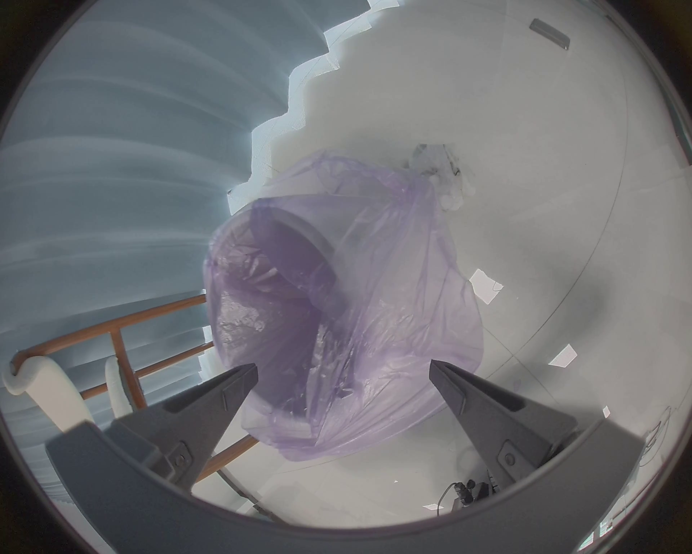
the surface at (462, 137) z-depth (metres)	0.245
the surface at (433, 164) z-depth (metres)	0.224
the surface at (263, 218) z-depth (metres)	0.148
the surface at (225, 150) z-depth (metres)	0.333
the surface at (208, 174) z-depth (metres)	0.347
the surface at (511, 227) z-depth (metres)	0.238
